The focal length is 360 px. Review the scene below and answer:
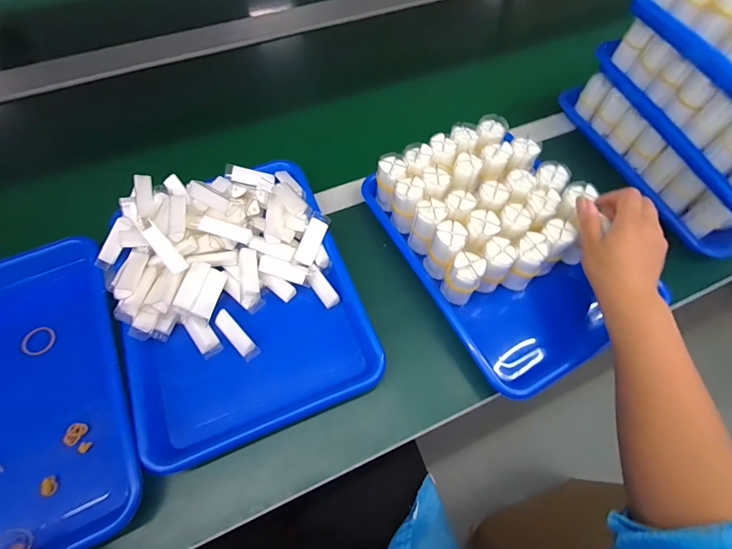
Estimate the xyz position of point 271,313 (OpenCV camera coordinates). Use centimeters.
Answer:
(-11.2, 4.7, 42.9)

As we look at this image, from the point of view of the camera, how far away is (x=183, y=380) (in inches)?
15.62

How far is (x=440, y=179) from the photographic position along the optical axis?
43.0 cm

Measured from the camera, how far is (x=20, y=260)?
42.1cm

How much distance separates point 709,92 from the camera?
0.400 meters

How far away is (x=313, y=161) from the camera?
0.708 meters

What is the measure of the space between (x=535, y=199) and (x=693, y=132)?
0.678ft

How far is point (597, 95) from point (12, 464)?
0.825 meters

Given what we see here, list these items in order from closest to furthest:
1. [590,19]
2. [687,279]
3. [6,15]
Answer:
[687,279], [6,15], [590,19]

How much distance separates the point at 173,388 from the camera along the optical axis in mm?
387

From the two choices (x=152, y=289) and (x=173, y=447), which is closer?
(x=173, y=447)

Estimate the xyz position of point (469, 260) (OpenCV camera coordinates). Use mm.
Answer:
(108, -15, 378)

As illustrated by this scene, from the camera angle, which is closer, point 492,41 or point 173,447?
point 173,447

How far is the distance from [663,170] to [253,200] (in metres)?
0.537

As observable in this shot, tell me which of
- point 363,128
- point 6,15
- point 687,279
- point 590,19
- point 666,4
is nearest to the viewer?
point 666,4

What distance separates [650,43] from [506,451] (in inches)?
35.28

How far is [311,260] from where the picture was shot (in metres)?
0.435

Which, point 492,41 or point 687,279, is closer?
point 687,279

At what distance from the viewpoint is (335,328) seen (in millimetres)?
425

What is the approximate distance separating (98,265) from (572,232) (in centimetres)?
54.0

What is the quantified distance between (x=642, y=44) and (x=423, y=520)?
25.70 inches

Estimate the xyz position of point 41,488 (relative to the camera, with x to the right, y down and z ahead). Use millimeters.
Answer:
(-299, 198, 334)

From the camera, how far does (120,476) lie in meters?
0.336
